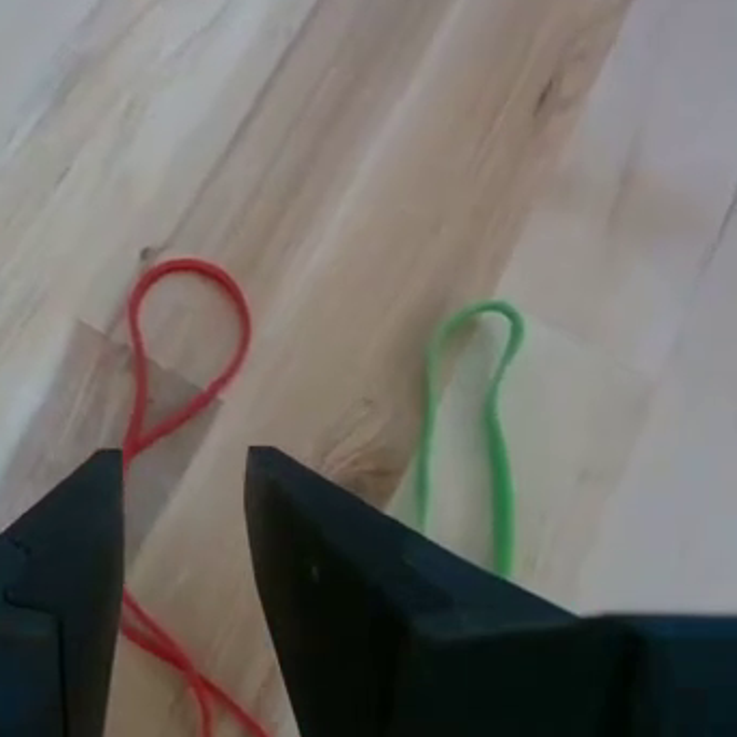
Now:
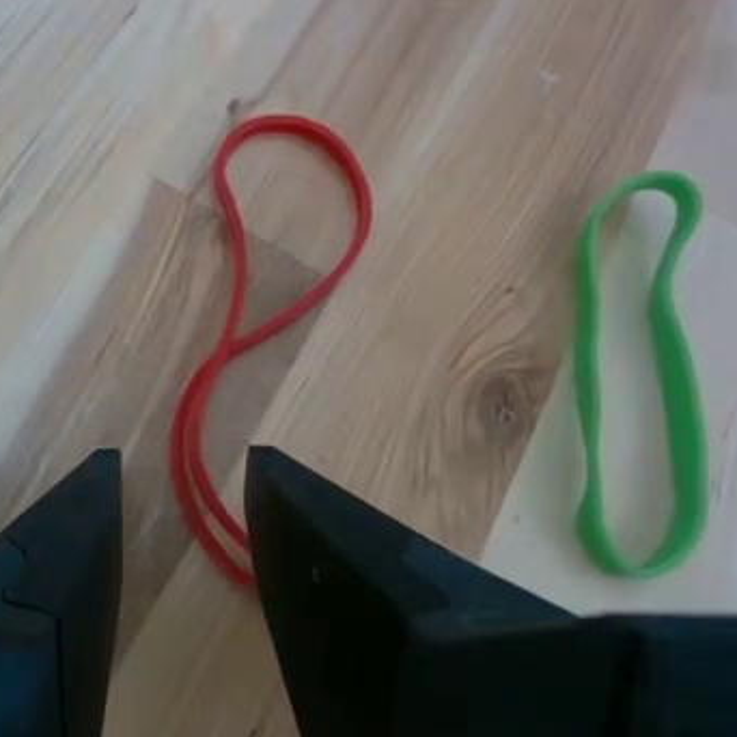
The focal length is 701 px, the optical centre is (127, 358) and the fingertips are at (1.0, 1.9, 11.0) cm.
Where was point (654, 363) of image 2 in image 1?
[485, 463]
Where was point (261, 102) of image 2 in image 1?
[168, 248]
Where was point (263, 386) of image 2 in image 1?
[163, 490]
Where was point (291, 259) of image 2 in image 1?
[188, 384]
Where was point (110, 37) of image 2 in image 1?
[48, 196]
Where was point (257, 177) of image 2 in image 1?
[163, 312]
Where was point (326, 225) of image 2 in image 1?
[216, 350]
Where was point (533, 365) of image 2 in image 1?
[382, 467]
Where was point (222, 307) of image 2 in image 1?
[127, 420]
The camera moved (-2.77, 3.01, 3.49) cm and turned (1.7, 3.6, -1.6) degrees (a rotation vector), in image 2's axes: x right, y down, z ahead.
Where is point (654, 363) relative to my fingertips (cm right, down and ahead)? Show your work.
Same point in image 1: (485, 463)
Lens distortion: small
Corrected for the turn = (485, 463) rotated by (-1.7, -3.6, 1.6) degrees = (430, 490)
Parallax in x = 430 - 654 = -224 px
Pixels from centre = 430 - 127 = 303 px
Depth = (focal length · move right - pixels from centre · move ahead) / parallax = (701 · (-2.77) - 303 · 3.49) / (-224) = (-1941.77 - 1057.47) / (-224) = -2999.24 / (-224) = 13.4 cm
Right of the camera = (x - centre x) · depth / focal length = (654 - 127) · 13.4 / 701 = 10.1 cm
Down from the camera = (y - centre y) · depth / focal length = (363 - 358) · 13.4 / 701 = 0.1 cm
Offset = (right, down, depth) - fingertips = (10.1, 0.1, 13.4) - (1.0, 1.9, 11.0) = (9.1, -1.8, 2.4) cm
Is that point where the fingertips would close? no
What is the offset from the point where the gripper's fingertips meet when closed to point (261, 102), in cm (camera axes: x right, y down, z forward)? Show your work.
Same point in image 1: (168, 248)
Lens distortion: small
Corrected for the turn = (168, 248) rotated by (-1.7, -3.6, 1.6) degrees = (127, 270)
Parallax in y = 270 - 102 = 168 px
Pixels from centre = 270 - 358 = -88 px
Depth = (focal length · move down - pixels from centre · move ahead) / parallax = (701 · 3.01 - (-88) · 3.49) / 168 = (2110.01 - (-307.12)) / 168 = 2417.13 / 168 = 14.4 cm
Right of the camera = (x - centre x) · depth / focal length = (261 - 127) · 14.4 / 701 = 2.8 cm
Down from the camera = (y - centre y) · depth / focal length = (102 - 358) · 14.4 / 701 = -5.3 cm
Offset = (right, down, depth) - fingertips = (2.8, -5.3, 14.4) - (1.0, 1.9, 11.0) = (1.8, -7.2, 3.4) cm
Is that point where the fingertips would close? no
